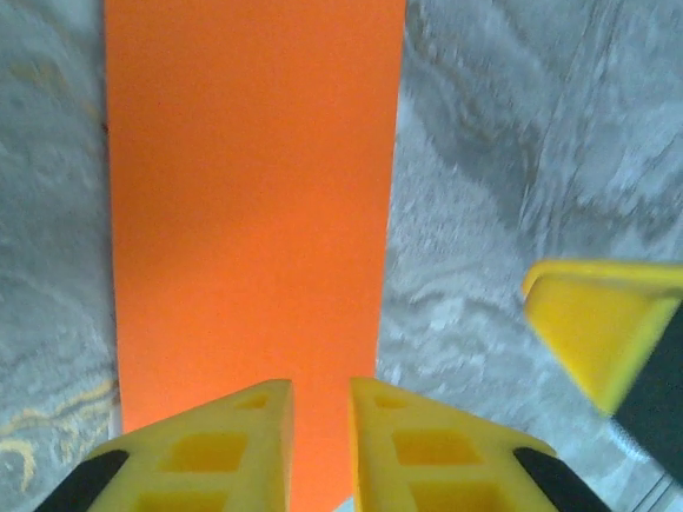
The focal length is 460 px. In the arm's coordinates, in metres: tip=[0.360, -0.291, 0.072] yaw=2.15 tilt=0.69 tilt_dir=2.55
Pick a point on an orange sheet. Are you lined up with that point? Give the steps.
Orange sheet: pixel (254, 55)
Where the gripper would land if lowered straight down: (207, 322)
Offset right in the image ≈ 0.017 m
Offset up in the image ≈ 0.076 m
Image right, in the arm's axes = (cos(yaw), sin(yaw)) = (cos(2.15), sin(2.15)) = (-0.547, 0.837)
Image up, in the arm's axes = (-sin(yaw), cos(yaw)) = (-0.837, -0.547)
Move = offset right × image right + offset up × image up = 0.017 × (-0.547, 0.837) + 0.076 × (-0.837, -0.547) = (-0.073, -0.027) m
New position = tip + move = (0.360, -0.291) + (-0.073, -0.027) = (0.287, -0.318) m
Distance to move = √((-0.073)² + (-0.027)²) = 0.078 m
Lined up (within 0.02 m)? 0.078 ≥ 0.02, so no
